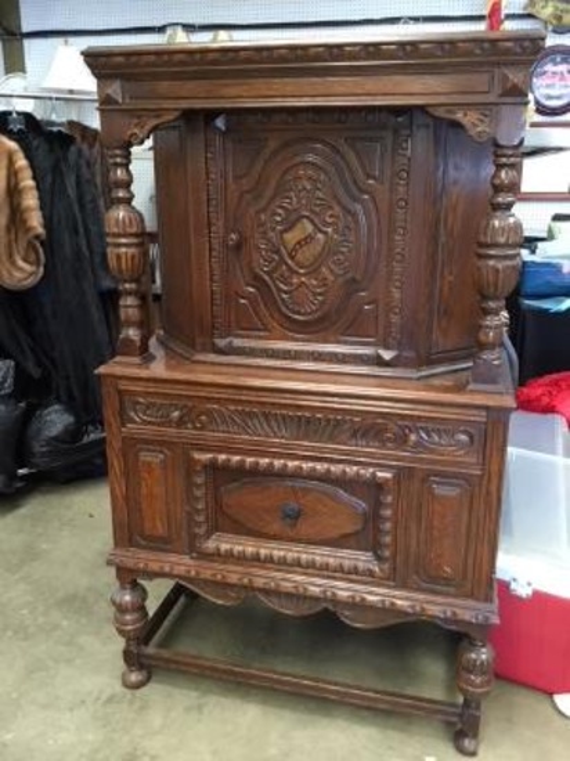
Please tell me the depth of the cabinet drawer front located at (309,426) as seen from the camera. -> The cabinet drawer front located at (309,426) lies at roughly 2.77 meters from the camera.
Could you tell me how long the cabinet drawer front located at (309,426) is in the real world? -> Tip to tip, the cabinet drawer front located at (309,426) measures about 0.92 meters.
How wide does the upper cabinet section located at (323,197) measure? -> Edge to edge, the upper cabinet section located at (323,197) spans 0.99 meters.
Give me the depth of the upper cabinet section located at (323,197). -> The distance from the camera to the upper cabinet section located at (323,197) comes out to 2.68 meters.
